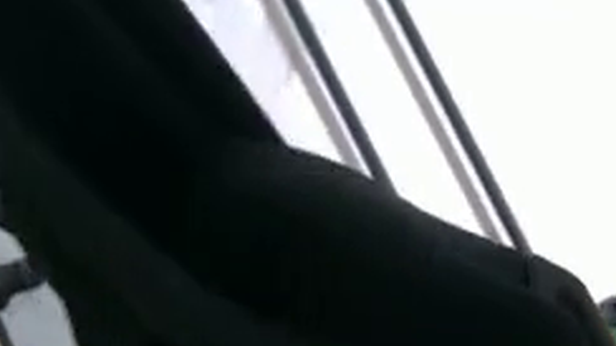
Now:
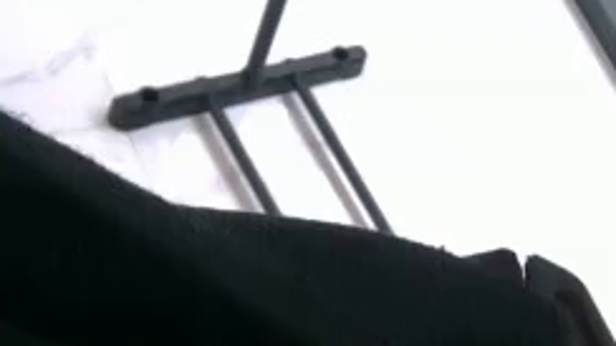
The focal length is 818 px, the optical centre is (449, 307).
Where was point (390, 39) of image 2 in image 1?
out of view
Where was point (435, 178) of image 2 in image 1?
out of view
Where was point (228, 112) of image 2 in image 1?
out of view
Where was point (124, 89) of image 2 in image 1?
out of view
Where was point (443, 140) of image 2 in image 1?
out of view
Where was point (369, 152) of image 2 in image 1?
out of view
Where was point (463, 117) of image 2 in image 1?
out of view
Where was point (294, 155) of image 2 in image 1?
out of view
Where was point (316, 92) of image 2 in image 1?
out of view
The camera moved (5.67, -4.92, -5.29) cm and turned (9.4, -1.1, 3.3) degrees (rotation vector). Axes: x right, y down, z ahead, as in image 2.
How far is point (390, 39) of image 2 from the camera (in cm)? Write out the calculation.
Same point in image 1: out of view, so can't triangulate
Depth ≈ 131.8 cm
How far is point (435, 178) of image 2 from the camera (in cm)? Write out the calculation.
Same point in image 1: out of view, so can't triangulate
Depth ≈ 124.7 cm
